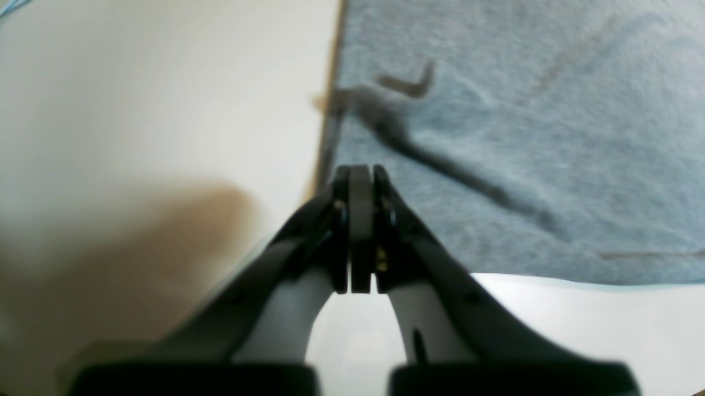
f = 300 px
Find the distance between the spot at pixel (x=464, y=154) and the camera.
Around 200mm.
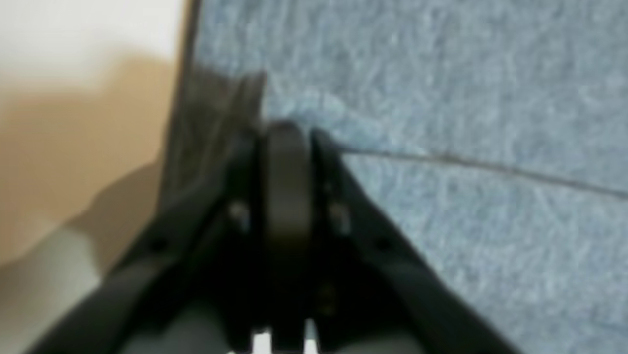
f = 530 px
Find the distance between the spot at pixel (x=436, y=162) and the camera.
Around 175mm.
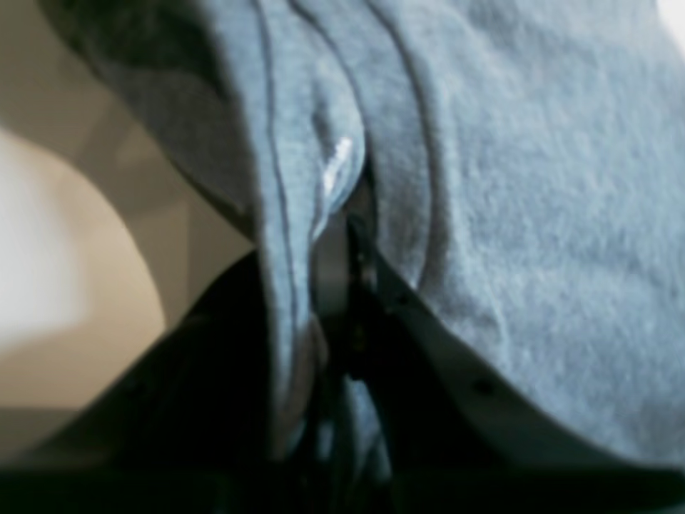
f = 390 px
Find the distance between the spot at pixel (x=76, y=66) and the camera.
Around 104mm.
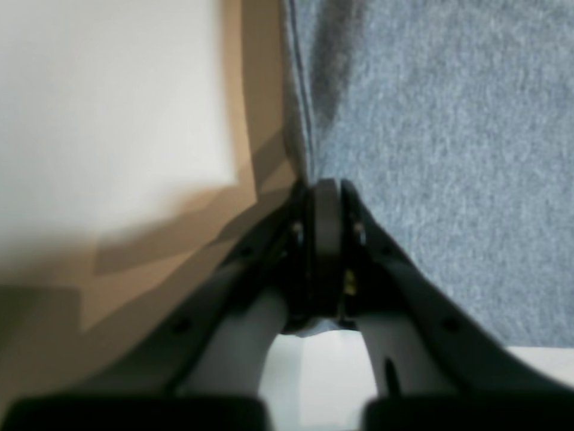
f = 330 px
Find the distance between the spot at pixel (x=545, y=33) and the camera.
Around 144mm.
